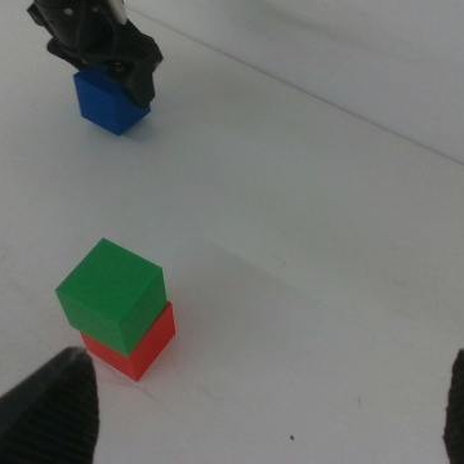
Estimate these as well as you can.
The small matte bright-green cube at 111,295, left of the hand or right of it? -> left
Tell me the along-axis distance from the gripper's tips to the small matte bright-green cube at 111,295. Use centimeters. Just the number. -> 24.6
